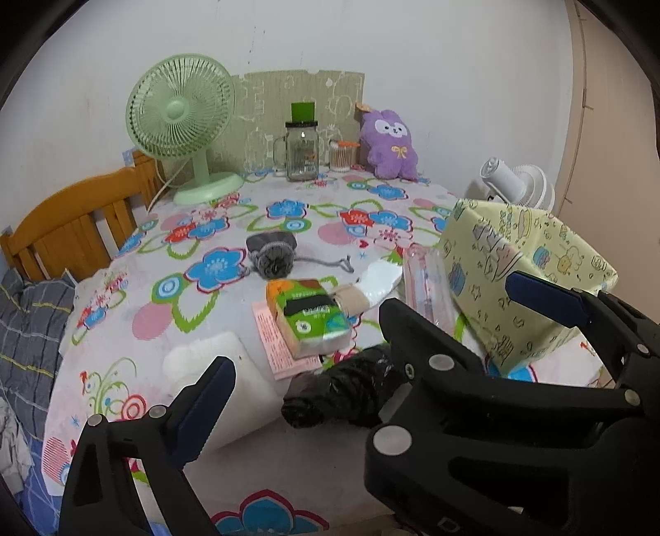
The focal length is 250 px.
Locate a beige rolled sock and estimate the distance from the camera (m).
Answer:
(350, 300), 0.233 m

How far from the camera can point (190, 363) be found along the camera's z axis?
0.165 m

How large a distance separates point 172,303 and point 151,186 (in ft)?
1.617

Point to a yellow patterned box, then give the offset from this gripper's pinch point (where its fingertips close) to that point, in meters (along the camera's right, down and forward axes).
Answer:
(489,299), offset (0.138, -0.025, 0.062)

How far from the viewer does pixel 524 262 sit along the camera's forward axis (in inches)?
5.93

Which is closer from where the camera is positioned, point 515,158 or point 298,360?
point 298,360

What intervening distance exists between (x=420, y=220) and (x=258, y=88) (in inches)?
20.28

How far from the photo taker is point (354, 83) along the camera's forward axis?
51.2cm

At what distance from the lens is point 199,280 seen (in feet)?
0.899

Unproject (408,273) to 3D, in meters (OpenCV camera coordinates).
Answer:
(0.077, -0.016, 0.250)

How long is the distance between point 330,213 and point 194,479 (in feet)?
1.297

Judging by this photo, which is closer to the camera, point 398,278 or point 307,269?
point 398,278

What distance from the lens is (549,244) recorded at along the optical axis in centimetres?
26.0

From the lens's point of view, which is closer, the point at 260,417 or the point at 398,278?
the point at 260,417

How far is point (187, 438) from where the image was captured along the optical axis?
65 mm

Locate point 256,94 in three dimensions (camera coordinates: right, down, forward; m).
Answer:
(-0.192, -0.487, 0.480)

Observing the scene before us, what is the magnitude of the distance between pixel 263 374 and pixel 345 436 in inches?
3.18

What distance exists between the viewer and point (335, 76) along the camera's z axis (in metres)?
0.489

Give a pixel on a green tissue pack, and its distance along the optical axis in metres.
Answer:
(309, 317), 0.193 metres

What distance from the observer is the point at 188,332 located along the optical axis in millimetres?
217
